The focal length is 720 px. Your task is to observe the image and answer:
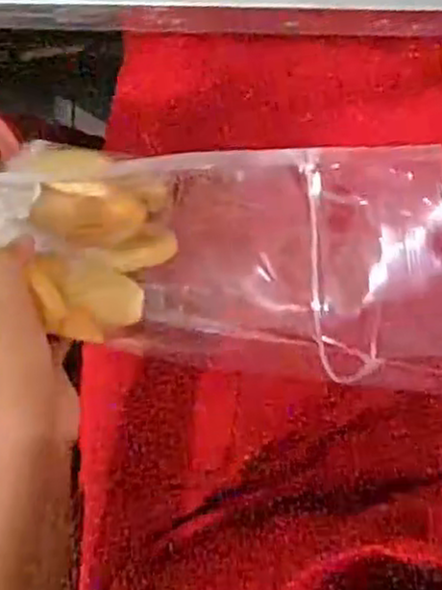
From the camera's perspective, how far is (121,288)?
17.08 inches

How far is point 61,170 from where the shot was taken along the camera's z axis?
43.5 cm

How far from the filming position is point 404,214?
1.508 ft

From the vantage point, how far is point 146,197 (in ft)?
1.474

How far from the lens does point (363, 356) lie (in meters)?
0.414

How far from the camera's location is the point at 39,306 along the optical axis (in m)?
0.387

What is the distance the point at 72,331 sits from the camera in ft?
1.332

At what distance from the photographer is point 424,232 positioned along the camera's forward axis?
0.459 meters

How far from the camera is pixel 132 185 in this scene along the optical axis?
44.5 cm
